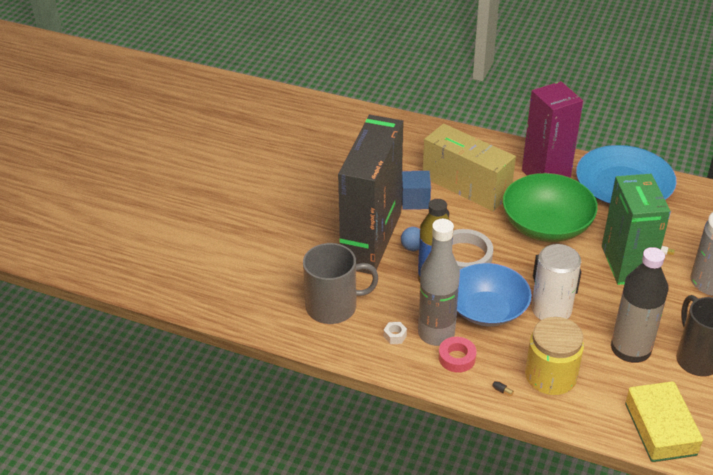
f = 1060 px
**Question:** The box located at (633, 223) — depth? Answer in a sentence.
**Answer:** The camera is 5.6 feet from the box located at (633, 223).

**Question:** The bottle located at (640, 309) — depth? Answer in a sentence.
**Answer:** The camera is 5.2 feet from the bottle located at (640, 309).

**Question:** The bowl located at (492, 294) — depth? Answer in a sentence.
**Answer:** The camera is 5.8 feet from the bowl located at (492, 294).

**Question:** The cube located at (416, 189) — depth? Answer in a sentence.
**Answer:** The camera is 6.3 feet from the cube located at (416, 189).

